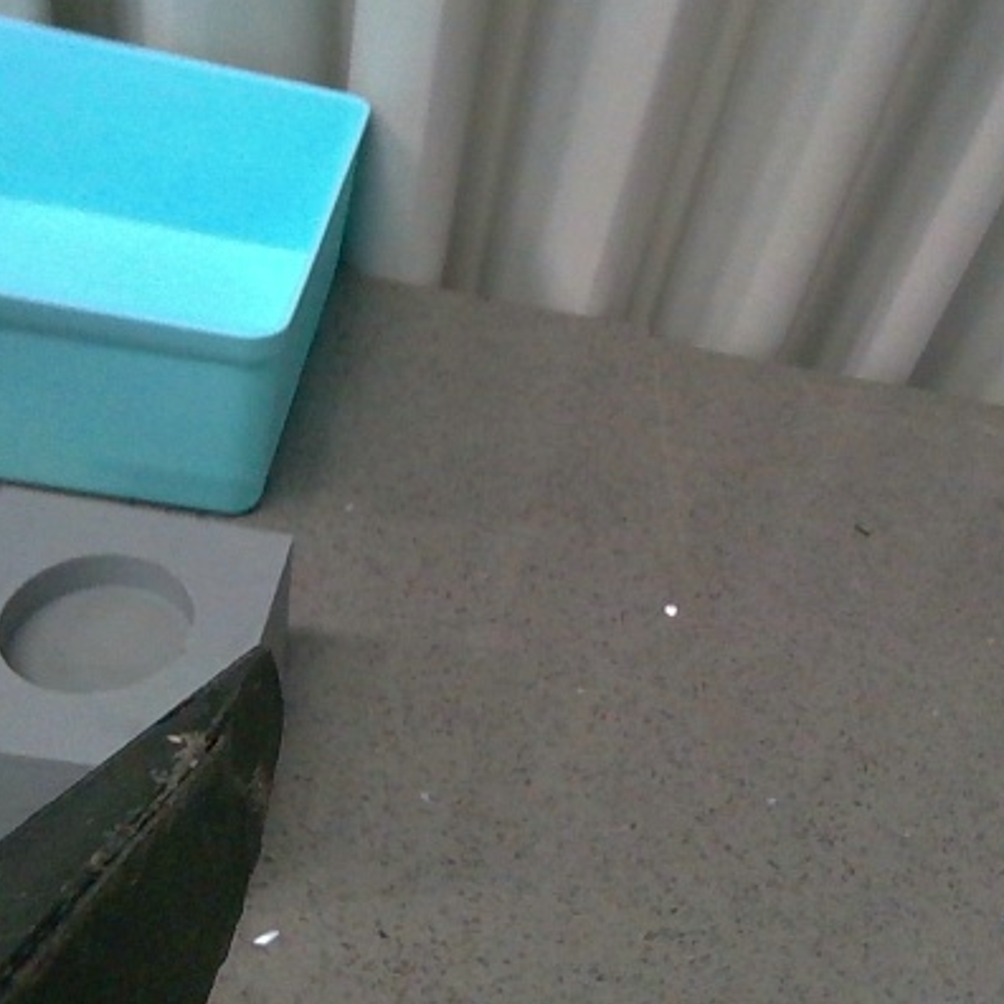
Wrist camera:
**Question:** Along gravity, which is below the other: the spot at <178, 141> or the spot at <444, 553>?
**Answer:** the spot at <444, 553>

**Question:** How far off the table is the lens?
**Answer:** 316 millimetres

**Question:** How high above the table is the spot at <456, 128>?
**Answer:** 94 millimetres

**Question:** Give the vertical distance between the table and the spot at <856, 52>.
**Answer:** 188 millimetres

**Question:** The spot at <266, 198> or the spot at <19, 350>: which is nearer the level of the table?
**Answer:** the spot at <266, 198>

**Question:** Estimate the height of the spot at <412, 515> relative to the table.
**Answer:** 0 millimetres

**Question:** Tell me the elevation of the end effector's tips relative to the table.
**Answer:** 240 millimetres

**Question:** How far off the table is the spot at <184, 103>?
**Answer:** 80 millimetres

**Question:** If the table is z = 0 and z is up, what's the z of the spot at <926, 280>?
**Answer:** 72 millimetres

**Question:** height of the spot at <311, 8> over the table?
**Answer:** 134 millimetres

